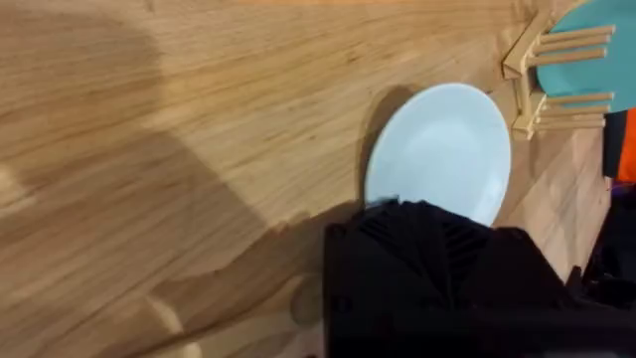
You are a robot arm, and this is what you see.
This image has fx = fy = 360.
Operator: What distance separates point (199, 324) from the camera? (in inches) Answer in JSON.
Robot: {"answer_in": 5}
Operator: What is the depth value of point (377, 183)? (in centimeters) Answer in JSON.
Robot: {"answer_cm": 19}
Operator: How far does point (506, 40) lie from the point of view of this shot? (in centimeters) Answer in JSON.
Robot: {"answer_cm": 34}
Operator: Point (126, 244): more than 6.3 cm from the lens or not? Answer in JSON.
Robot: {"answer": true}
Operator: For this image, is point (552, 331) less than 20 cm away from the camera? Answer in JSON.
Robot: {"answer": true}
